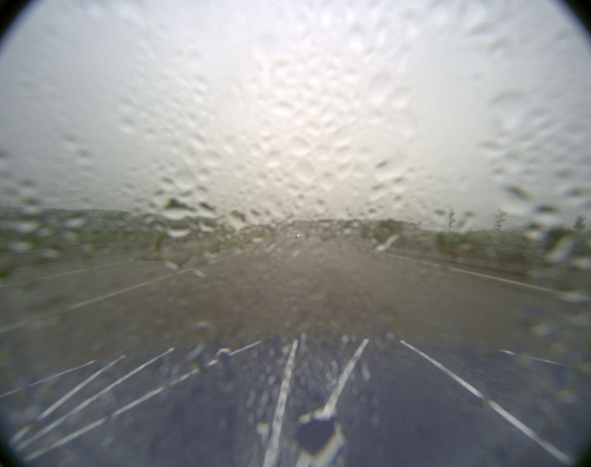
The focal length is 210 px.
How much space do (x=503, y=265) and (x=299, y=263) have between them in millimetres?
8206

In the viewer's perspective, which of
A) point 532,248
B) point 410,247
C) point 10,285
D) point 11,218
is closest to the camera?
point 532,248

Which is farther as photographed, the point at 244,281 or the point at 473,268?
the point at 473,268

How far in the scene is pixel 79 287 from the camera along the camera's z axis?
7338 mm

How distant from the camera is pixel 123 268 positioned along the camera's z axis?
11264mm

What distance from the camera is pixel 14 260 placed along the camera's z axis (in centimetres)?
1470

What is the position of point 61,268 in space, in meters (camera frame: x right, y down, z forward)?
(-14.22, 1.96, 12.54)

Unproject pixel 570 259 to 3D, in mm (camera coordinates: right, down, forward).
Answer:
(7476, 636, 5671)

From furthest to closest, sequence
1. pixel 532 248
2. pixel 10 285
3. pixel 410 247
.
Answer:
1. pixel 410 247
2. pixel 10 285
3. pixel 532 248

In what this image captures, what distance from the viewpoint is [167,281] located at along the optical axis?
784 cm

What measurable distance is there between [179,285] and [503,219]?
44.8 m

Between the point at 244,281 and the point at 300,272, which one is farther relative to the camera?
the point at 300,272

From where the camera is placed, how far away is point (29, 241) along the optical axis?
17.4m

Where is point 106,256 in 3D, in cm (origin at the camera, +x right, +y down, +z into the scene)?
(-1701, 185, 1853)

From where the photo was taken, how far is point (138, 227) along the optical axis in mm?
33781

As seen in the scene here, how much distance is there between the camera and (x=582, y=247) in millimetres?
5845

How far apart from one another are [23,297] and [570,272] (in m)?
15.4

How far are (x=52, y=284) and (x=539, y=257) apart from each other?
1673cm

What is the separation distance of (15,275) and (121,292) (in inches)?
360

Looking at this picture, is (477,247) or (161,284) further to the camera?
(477,247)

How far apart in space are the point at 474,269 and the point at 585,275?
3057 millimetres

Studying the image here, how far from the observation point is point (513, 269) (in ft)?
22.5

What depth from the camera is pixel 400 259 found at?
11.7 m
